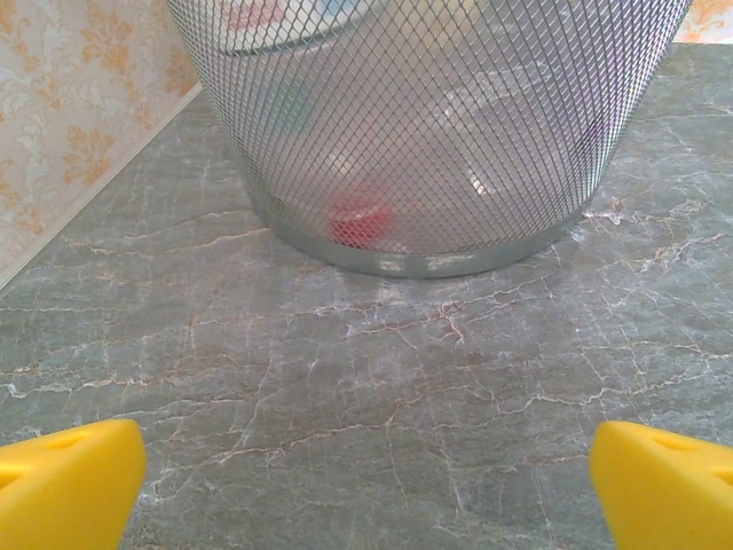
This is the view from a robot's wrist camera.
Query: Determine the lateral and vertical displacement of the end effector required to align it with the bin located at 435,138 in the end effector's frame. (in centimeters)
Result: Right: 2.3 centimeters; up: 4.7 centimeters
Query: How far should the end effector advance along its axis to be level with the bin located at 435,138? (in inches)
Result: Around 3.5 inches
